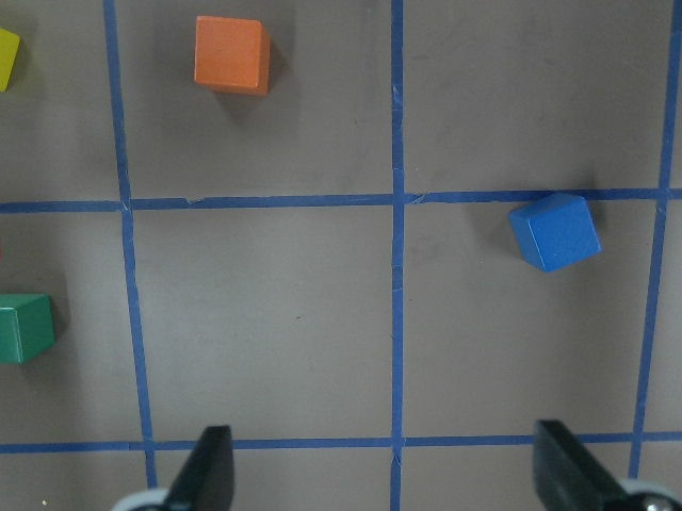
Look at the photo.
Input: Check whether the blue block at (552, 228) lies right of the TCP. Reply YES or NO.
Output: YES
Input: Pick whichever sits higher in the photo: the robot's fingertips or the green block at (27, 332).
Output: The green block at (27, 332)
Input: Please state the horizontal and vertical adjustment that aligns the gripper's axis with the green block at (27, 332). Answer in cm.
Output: Left 28.7 cm, down 3.3 cm
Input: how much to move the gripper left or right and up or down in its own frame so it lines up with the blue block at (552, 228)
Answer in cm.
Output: Right 15.5 cm, up 5.8 cm
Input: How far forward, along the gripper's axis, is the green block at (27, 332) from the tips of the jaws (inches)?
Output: About 10.4 in
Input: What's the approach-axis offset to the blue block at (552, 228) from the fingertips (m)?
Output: About 0.242 m
